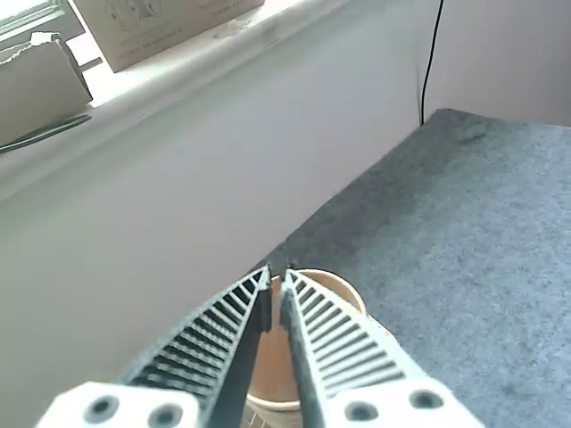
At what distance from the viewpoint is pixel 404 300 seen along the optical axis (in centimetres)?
42.0

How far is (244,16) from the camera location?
402 mm

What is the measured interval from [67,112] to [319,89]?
0.969 feet

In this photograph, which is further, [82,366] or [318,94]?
[318,94]

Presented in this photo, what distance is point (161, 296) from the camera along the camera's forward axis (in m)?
0.461

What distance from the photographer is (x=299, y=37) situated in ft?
1.490

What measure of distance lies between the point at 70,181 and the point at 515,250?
0.443 m

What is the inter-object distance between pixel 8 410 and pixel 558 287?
54.0cm

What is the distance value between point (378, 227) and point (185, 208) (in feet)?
0.797

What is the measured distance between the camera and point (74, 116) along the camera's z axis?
1.043ft

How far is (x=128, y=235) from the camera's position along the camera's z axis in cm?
41.8

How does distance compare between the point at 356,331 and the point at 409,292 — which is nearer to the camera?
the point at 356,331

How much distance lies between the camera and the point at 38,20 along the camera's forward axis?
0.605 m

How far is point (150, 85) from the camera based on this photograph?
340mm

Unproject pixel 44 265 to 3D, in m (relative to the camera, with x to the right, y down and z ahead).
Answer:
(-0.224, 0.049, 0.375)

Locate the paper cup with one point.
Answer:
(272,358)

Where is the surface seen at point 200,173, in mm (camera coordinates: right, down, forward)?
(-94, -43, 445)

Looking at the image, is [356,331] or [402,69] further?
[402,69]
